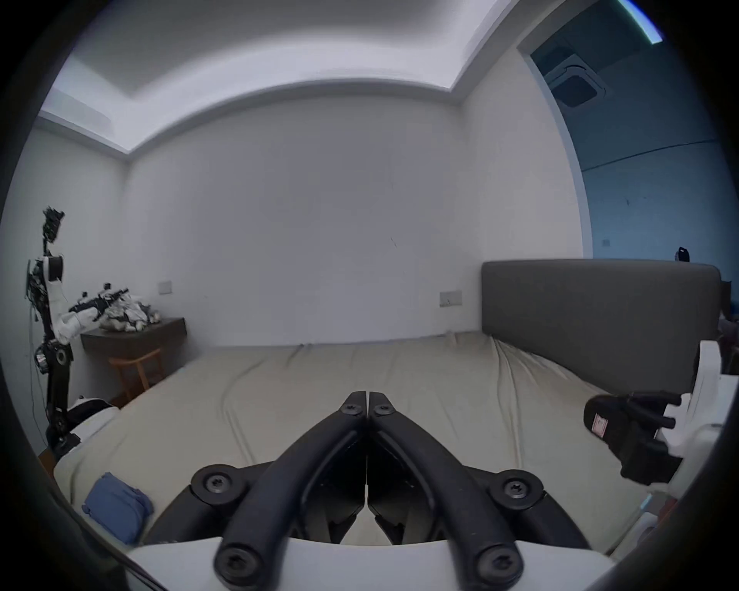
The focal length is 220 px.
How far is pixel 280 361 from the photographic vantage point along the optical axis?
1.137m

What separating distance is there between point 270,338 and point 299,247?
25.39 inches

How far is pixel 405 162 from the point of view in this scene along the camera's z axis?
132.7 cm

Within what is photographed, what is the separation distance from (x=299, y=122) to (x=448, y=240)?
138.9 centimetres

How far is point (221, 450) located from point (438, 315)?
4.676 ft

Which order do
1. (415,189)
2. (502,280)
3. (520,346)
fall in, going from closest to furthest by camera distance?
(520,346) → (502,280) → (415,189)

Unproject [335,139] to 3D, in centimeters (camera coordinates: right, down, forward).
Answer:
(-24.2, -109.2, 125.8)

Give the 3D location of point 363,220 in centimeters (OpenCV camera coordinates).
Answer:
(-3.8, -49.0, 135.2)

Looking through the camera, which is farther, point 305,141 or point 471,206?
point 471,206

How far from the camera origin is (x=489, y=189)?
4.177 feet

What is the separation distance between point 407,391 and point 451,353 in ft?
1.477

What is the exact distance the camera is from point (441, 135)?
132.1 centimetres

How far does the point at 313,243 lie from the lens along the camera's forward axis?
133.8 centimetres

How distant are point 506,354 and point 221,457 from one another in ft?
4.314

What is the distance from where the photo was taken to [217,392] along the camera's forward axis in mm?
758

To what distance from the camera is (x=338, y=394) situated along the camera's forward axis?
31.97 inches

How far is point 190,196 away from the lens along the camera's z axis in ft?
3.880

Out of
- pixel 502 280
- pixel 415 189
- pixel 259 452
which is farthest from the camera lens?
pixel 415 189

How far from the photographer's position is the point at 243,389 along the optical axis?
0.820 meters

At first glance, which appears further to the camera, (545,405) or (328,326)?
(328,326)

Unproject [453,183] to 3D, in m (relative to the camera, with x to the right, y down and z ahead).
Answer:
(0.602, -0.819, 1.375)

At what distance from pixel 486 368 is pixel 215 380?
132.5 cm

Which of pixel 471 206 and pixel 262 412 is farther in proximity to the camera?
pixel 471 206
